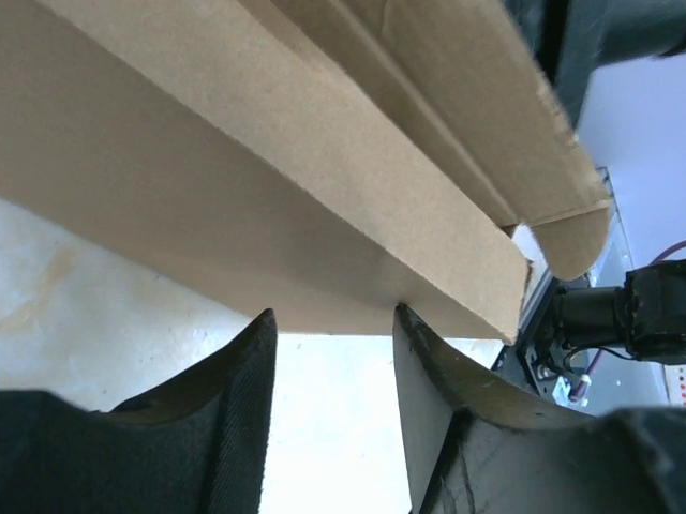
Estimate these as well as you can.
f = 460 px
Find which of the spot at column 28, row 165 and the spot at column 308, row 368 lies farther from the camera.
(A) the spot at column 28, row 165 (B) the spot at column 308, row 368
B
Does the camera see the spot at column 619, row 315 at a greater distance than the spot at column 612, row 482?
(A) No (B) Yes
B
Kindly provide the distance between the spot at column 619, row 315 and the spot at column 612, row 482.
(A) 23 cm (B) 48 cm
B
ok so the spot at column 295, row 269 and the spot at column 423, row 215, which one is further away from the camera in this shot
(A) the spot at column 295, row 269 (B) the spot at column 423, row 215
A
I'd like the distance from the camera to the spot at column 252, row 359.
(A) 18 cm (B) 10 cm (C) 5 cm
B
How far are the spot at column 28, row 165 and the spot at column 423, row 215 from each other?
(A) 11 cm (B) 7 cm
A
